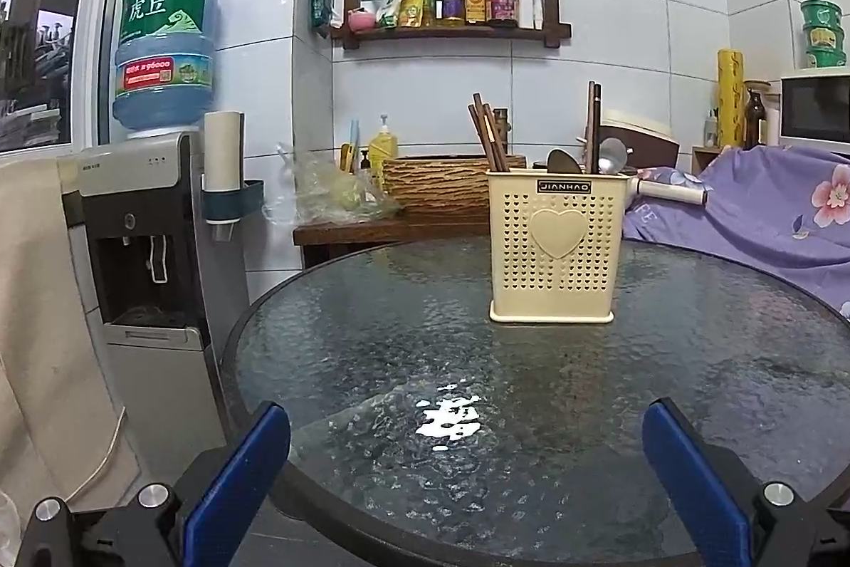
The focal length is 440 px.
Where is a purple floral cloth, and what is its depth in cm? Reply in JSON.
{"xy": [793, 208], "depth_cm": 87.7}
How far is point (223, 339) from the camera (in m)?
0.907
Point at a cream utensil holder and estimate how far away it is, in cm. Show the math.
Location: (556, 228)
Edges: (557, 322), (558, 174)
Apparent size = √((558 − 557)² + (322 − 174)²) = 148 px
True size ≈ 15.2 cm
Distance from the camera = focal length × true size / apparent size = 440 × 15.2 / 148 = 45.2 cm
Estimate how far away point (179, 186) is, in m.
0.714
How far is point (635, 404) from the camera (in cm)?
30.3
